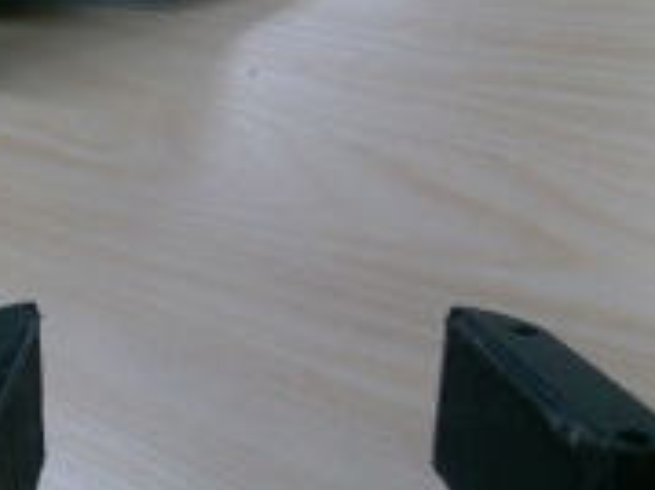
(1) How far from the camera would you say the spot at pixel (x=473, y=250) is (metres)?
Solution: 0.193
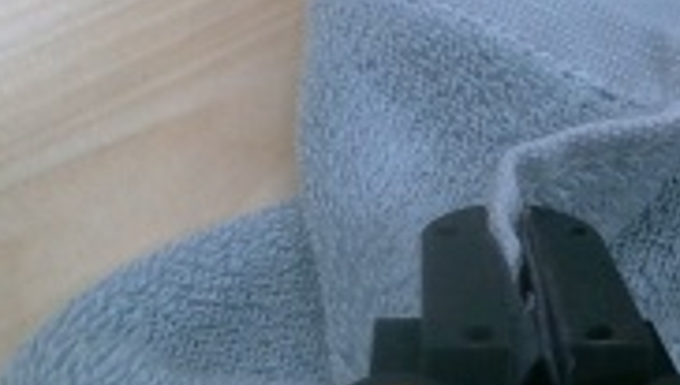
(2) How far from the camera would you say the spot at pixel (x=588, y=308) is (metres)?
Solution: 0.081
